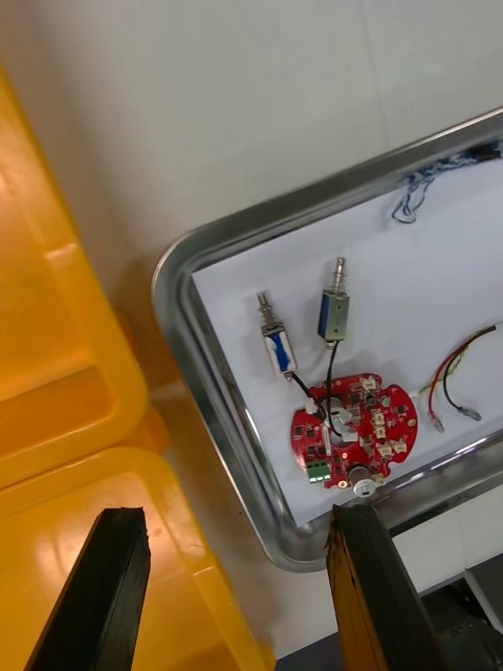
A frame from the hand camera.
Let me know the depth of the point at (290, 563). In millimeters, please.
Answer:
289mm
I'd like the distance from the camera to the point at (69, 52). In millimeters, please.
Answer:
205mm
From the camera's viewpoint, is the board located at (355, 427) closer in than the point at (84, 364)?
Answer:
No
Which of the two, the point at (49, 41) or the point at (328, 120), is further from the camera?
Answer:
The point at (328, 120)
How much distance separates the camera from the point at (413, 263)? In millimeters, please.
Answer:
273mm
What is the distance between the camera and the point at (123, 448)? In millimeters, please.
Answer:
198mm
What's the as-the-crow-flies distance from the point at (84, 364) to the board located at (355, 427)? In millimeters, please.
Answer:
187mm
